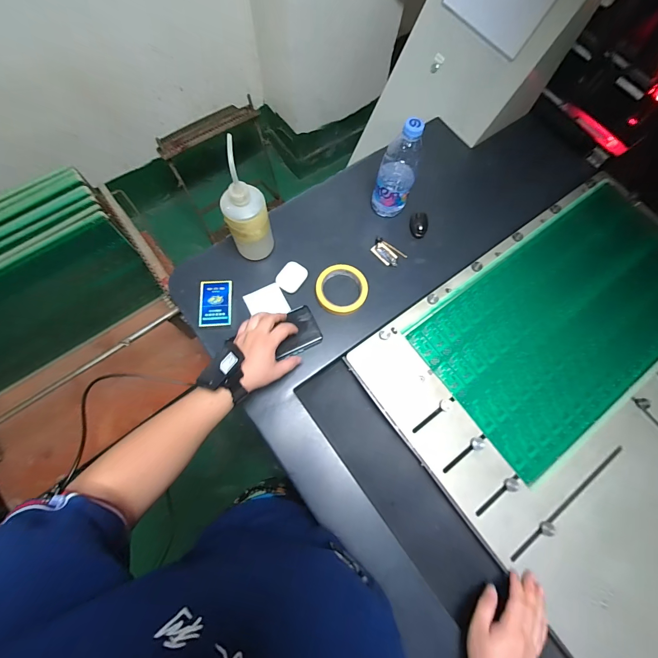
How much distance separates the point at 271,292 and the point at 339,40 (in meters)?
1.213

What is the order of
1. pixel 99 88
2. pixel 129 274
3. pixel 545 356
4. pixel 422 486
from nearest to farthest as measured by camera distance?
pixel 422 486, pixel 545 356, pixel 129 274, pixel 99 88

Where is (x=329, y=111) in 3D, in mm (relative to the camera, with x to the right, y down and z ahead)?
(3, -987, 1474)

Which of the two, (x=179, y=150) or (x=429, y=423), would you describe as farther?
(x=179, y=150)

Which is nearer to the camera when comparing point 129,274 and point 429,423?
point 429,423

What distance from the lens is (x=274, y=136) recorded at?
5.435 feet

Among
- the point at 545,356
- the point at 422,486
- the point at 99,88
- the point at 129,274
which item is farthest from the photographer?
the point at 99,88

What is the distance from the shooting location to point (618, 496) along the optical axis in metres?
0.539

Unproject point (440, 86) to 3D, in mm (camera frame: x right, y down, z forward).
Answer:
(265, -576, 769)

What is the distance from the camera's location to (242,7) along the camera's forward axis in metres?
1.183

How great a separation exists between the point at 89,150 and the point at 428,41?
1.199 meters

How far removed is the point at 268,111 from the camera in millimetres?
1599

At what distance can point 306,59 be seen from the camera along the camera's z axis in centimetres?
120.5

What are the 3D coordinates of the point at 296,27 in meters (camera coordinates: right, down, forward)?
(-0.110, -1.014, 1.091)

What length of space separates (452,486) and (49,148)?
60.11 inches

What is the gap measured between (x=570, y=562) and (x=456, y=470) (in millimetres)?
211

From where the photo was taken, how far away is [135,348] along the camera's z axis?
0.872 m

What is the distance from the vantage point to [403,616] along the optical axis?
1.592ft

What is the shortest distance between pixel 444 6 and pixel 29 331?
49.47 inches

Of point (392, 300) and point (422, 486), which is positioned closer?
point (422, 486)

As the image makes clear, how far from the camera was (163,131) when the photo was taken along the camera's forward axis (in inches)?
52.47

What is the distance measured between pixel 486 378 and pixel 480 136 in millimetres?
564

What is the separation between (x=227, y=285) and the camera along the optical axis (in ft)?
2.014
